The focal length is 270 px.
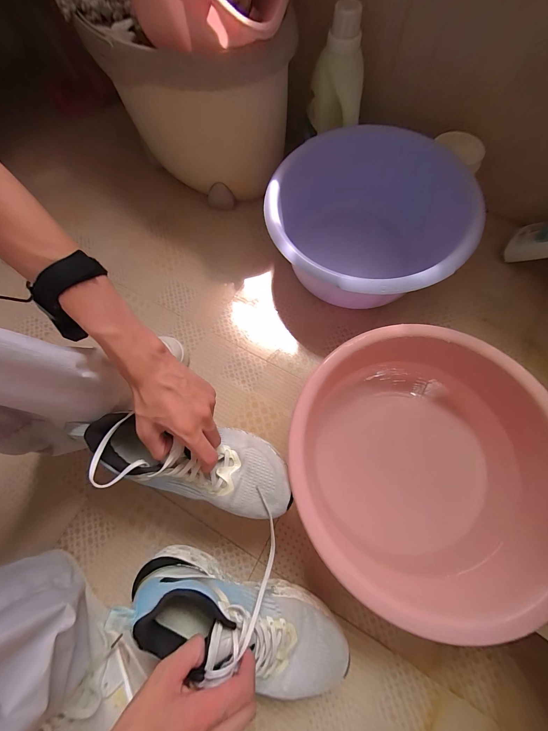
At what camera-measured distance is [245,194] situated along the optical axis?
643 millimetres

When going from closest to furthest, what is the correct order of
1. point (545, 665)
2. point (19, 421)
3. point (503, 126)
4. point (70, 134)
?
point (19, 421)
point (545, 665)
point (503, 126)
point (70, 134)

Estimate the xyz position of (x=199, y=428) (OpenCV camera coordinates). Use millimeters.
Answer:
(-82, 69, 301)

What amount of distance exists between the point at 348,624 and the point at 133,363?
1.568 ft

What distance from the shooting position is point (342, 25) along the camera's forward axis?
45.6 centimetres

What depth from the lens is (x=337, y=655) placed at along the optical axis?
34.0 cm

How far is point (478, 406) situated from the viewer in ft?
1.404

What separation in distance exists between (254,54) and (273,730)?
96.1cm

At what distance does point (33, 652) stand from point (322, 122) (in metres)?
0.885

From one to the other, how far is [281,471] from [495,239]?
68.8 cm

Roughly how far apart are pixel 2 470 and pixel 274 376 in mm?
508

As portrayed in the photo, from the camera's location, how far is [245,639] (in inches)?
11.79

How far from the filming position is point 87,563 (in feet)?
1.428

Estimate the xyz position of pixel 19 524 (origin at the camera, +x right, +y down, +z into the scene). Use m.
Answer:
(-0.424, 0.264, 0.460)

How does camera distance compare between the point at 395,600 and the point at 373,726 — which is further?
the point at 373,726

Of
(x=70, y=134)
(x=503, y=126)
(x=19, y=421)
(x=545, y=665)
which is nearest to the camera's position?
(x=19, y=421)

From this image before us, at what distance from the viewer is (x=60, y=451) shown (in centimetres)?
41.0

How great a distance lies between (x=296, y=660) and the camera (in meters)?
0.333

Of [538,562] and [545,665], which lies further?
[545,665]

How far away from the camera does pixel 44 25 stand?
0.698 meters

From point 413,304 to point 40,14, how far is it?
46.49 inches

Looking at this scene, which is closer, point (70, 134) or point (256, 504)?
point (256, 504)

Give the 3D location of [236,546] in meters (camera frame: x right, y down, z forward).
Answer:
(-0.059, 0.290, 0.438)
